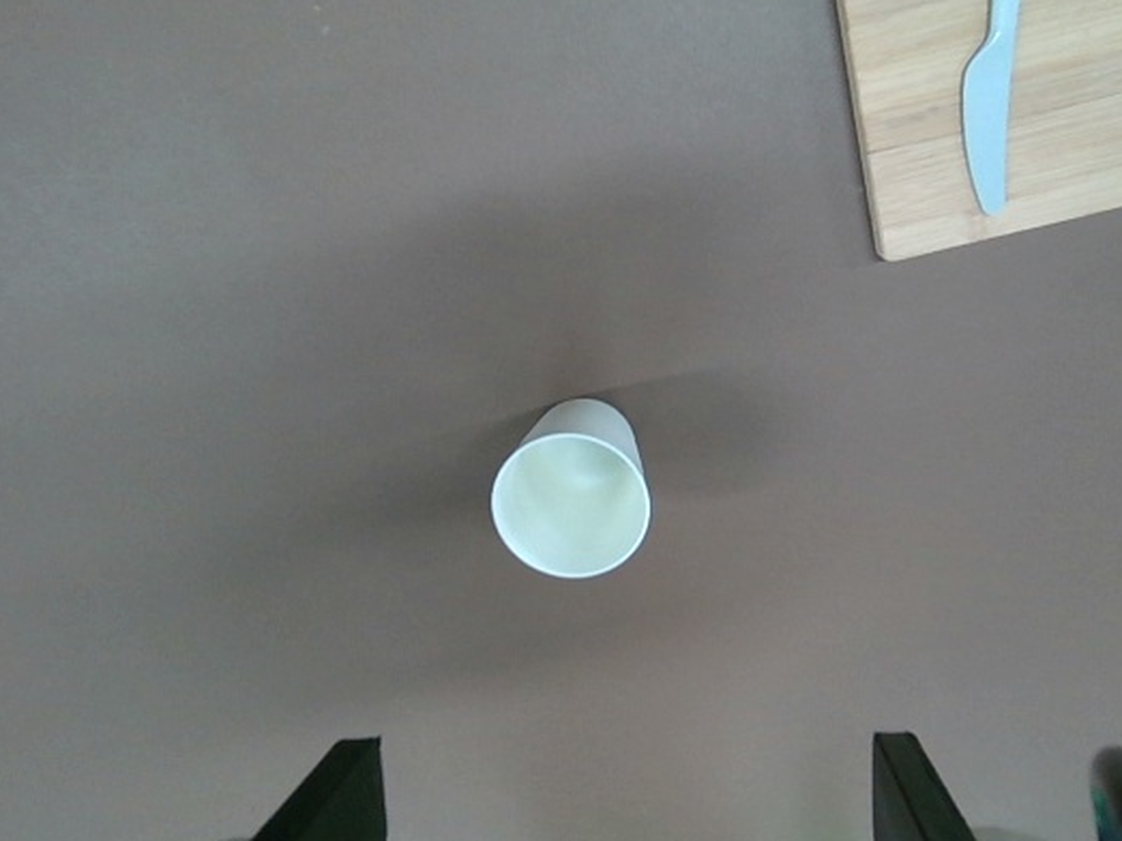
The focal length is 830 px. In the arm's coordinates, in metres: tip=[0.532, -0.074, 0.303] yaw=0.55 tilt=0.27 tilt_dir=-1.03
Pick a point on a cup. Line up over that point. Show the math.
Cup: at (571, 494)
Where the gripper would land: (658, 344)
Offset right in the image ≈ -0.050 m
Offset up in the image ≈ -0.081 m
Image right, in the arm's axes = (cos(yaw), sin(yaw)) = (cos(0.55), sin(0.55)) = (0.853, 0.523)
Image up, in the arm's axes = (-sin(yaw), cos(yaw)) = (-0.523, 0.853)
Move = offset right × image right + offset up × image up = -0.050 × (0.853, 0.523) + (-0.081) × (-0.523, 0.853) = (0.000, -0.095) m
Target = tip + move = (0.532, -0.074) + (0.000, -0.095) = (0.532, -0.169) m
Length of the move = √(0.000² + (-0.095)²) = 0.095 m
Lined up already (within 0.02 m)? 0.095 ≥ 0.02, so no
